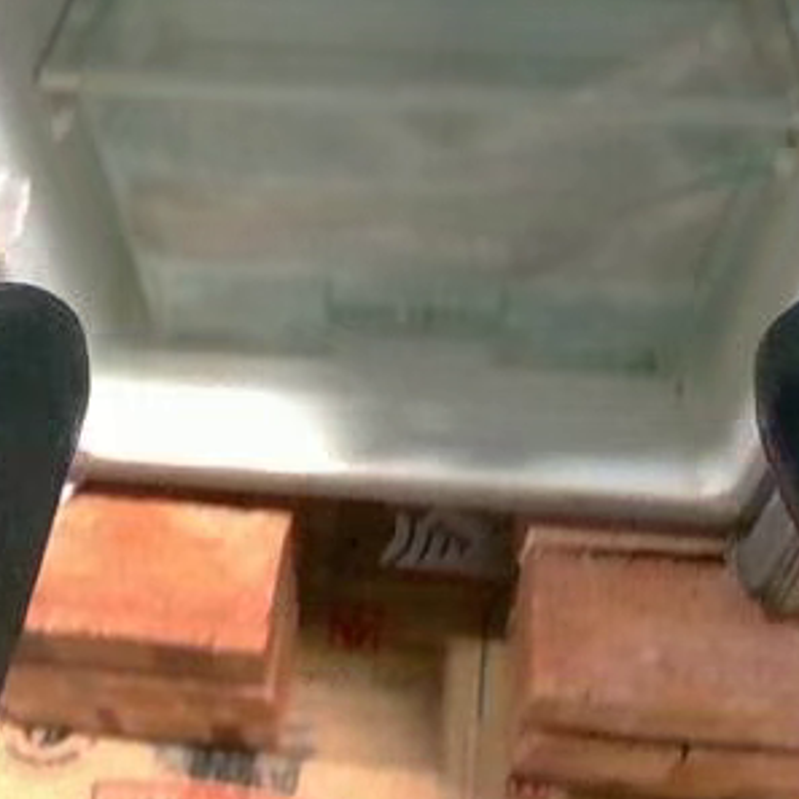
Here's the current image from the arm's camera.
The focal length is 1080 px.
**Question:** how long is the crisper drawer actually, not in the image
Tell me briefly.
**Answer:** I make the crisper drawer about 33.8cm.

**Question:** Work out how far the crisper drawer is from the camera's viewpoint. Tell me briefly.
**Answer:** I'd say 58.2cm.

